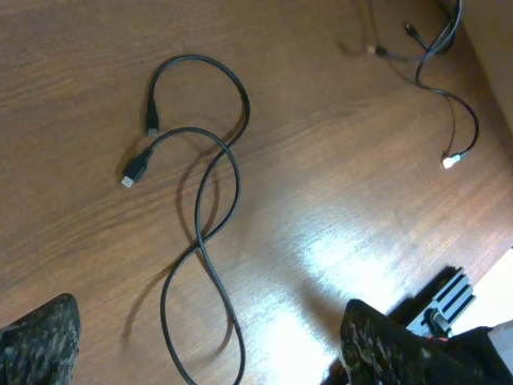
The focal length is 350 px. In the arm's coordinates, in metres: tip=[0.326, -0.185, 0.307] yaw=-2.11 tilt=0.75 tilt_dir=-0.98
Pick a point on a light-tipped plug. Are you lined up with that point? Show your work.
Light-tipped plug: at (137, 165)
Going straight down, the gripper lands at: (108, 276)
Offset right in the image ≈ 0.022 m
Offset up in the image ≈ 0.129 m
Image right, in the arm's axes = (cos(yaw), sin(yaw)) = (cos(-2.11), sin(-2.11)) = (-0.513, -0.858)
Image up, in the arm's axes = (-sin(yaw), cos(yaw)) = (0.858, -0.513)
Move = offset right * image right + offset up * image up = 0.022 * (-0.513, -0.858) + 0.129 * (0.858, -0.513) = (0.099, -0.085) m
Goal = tip + move = (0.326, -0.185) + (0.099, -0.085) = (0.425, -0.270) m
Distance to move = sqrt(0.099^2 + (-0.085)^2) = 0.130 m
Lined up (within 0.02 m)? 0.130 >= 0.02, so no
